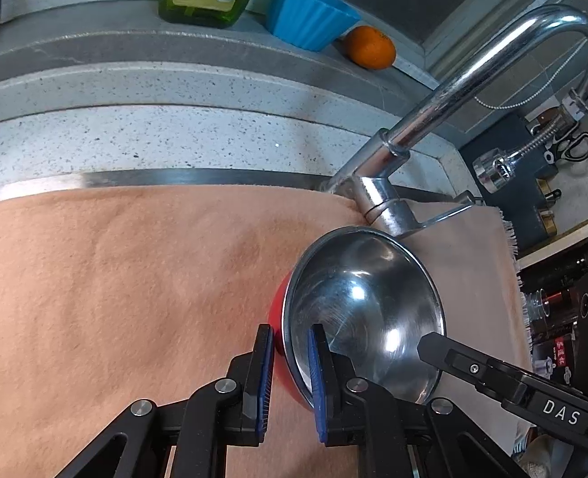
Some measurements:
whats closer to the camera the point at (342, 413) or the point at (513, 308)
point at (342, 413)

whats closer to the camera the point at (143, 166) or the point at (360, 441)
point at (360, 441)

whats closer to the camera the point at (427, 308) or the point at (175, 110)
point at (427, 308)

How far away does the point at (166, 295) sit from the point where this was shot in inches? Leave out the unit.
5.8

